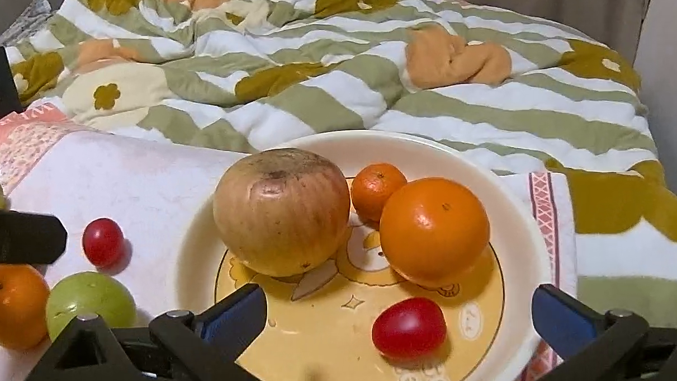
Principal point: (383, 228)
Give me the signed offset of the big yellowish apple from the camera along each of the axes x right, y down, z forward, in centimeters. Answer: (-5.3, 0.9, 18.7)
